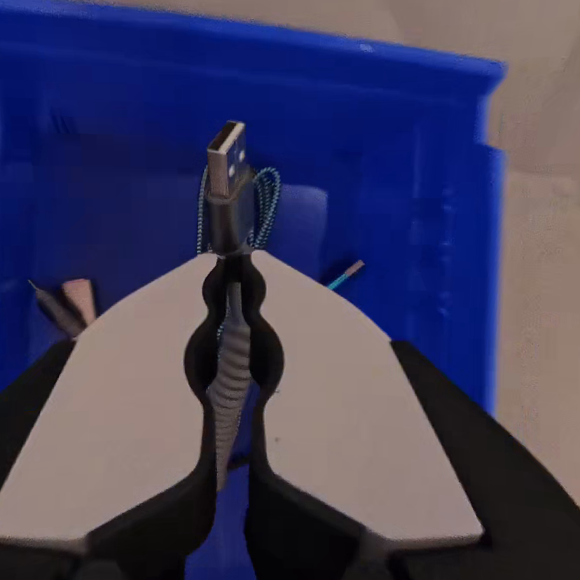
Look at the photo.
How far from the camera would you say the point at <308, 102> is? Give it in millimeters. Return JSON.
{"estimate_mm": 237}
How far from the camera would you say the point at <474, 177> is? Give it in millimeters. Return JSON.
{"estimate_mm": 225}
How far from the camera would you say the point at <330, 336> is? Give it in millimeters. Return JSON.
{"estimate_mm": 97}
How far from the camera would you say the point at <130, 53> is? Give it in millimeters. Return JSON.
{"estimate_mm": 195}
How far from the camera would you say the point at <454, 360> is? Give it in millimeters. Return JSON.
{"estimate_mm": 231}
